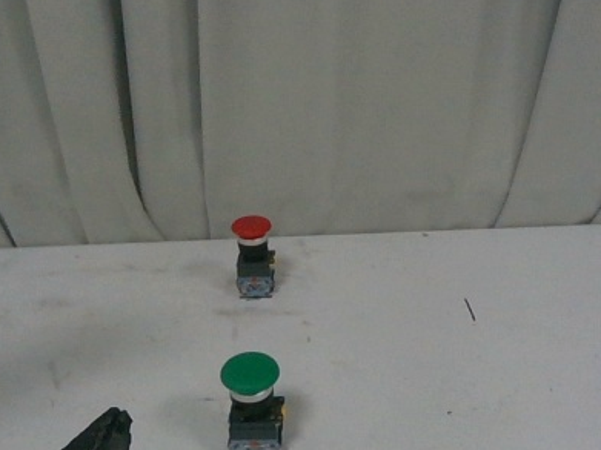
what is distance of point (31,303) to the camera
(Unit: inches) Format: JSON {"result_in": 24.0}
Estimate depth: point (165,398). (Unit: inches) Format: JSON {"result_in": 18.9}
What's the camera's distance to point (369,404)? (Unit: inches) Format: JSON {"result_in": 18.3}
Farther one, point (246,160) or point (222,337)? Format: JSON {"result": "point (246,160)"}
How far into the scene is point (65,114), counting from the camera? (Unit: inches) Format: JSON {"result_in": 24.3}
Need depth of point (349,166) from the camera. (Unit: inches) Format: JSON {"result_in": 26.2}
